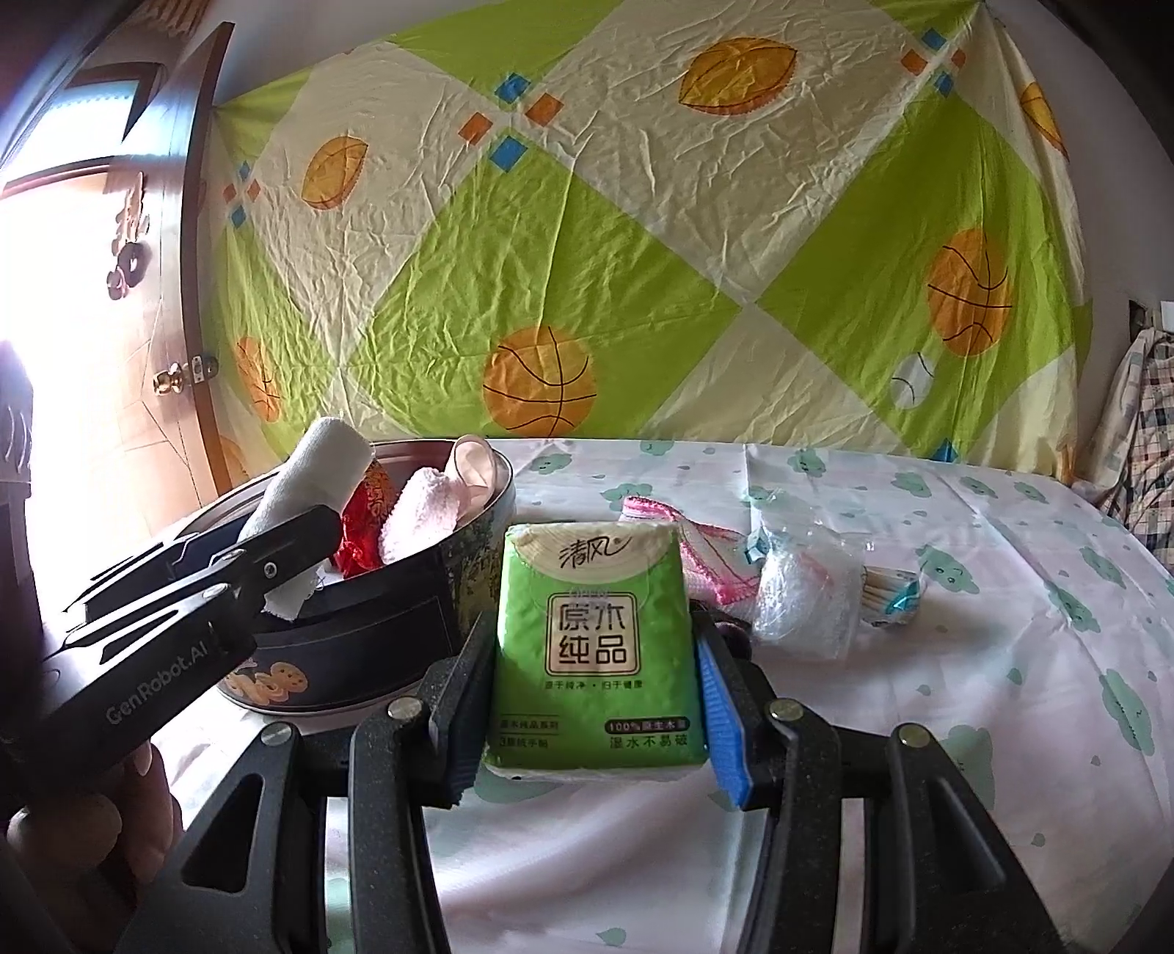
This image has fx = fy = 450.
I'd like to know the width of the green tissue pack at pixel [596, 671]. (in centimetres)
Roughly 4.6 centimetres.

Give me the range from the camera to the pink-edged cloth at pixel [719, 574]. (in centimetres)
Roughly 21.0 centimetres.

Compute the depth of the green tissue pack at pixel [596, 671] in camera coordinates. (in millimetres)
Roughly 99 millimetres.

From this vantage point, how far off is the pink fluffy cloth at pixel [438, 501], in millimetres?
Roughly 264 millimetres.

